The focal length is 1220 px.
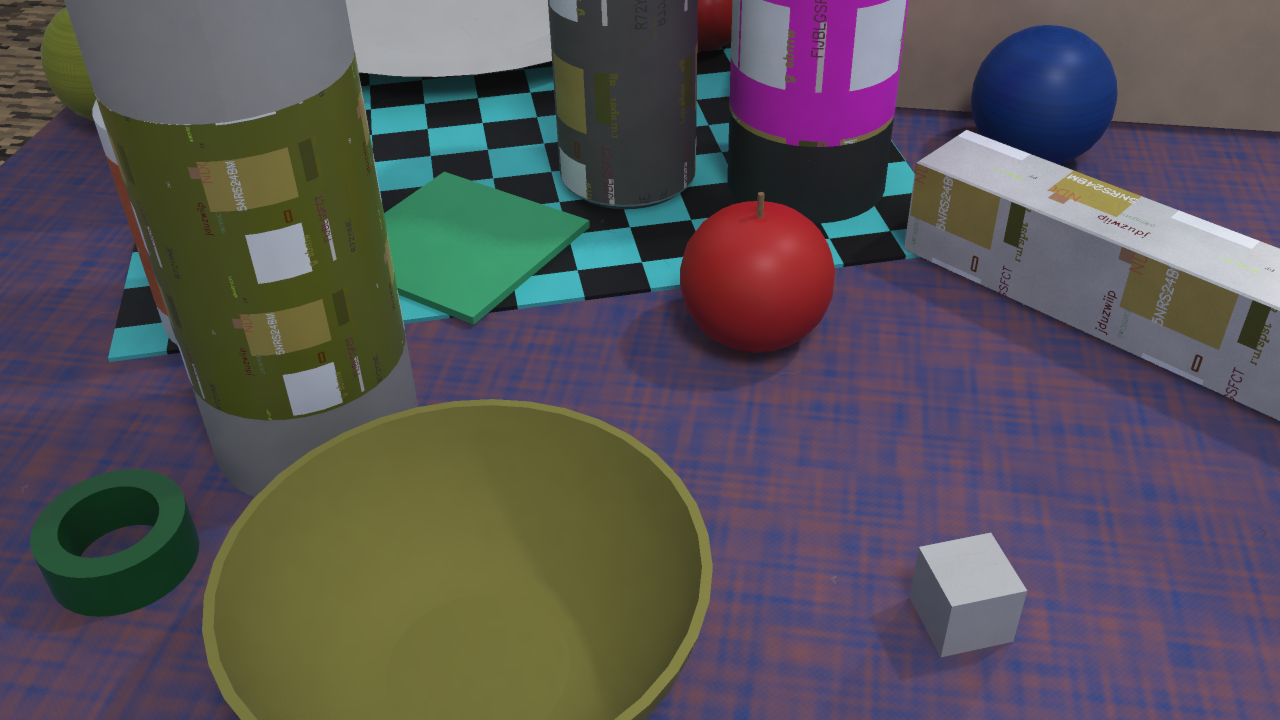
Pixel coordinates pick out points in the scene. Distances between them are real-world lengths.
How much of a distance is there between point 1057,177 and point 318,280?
0.992ft

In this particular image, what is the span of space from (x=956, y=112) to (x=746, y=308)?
0.827 ft

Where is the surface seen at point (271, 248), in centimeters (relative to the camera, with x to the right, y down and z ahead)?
(-11.1, -3.3, 36.6)

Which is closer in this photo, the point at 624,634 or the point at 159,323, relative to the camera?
the point at 624,634

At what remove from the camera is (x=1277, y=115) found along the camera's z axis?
614 millimetres

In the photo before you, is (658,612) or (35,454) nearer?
(658,612)

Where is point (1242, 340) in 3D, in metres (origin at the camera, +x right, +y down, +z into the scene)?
(0.221, -0.007, 0.447)

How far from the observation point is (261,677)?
1.116ft

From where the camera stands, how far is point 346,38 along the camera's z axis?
361 mm

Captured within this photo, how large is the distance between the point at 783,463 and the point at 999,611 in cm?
10.2

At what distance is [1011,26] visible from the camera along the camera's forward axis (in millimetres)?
610

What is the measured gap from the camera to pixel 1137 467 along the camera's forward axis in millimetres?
439

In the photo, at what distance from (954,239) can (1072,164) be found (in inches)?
4.83

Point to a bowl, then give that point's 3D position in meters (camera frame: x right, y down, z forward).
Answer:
(461, 574), at (-0.058, 0.070, 0.399)

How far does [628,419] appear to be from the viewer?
46.4 cm

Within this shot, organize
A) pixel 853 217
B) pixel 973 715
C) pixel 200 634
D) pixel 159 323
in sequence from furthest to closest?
pixel 853 217 > pixel 159 323 > pixel 200 634 > pixel 973 715

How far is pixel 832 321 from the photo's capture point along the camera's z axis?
0.508m

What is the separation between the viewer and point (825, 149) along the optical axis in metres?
0.538
